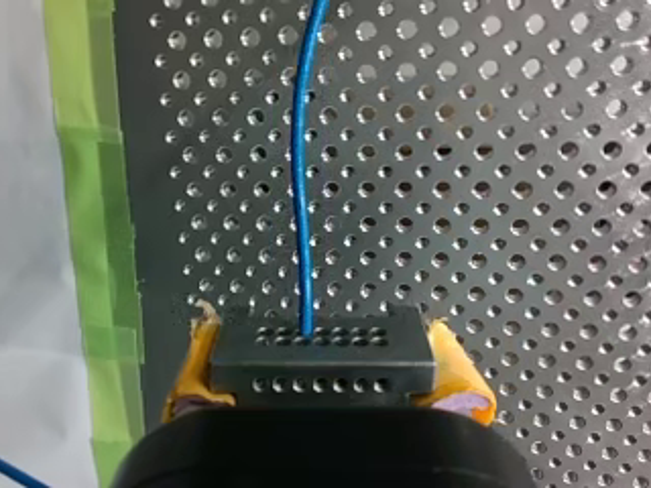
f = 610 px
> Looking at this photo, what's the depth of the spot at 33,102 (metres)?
0.355 metres.
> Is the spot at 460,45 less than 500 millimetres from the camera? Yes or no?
Yes.
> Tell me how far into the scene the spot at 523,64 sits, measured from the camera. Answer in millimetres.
302 millimetres.
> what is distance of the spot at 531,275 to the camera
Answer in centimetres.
33.9 centimetres.
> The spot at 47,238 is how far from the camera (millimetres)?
385 millimetres.
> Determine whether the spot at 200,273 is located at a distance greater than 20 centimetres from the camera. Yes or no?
Yes.
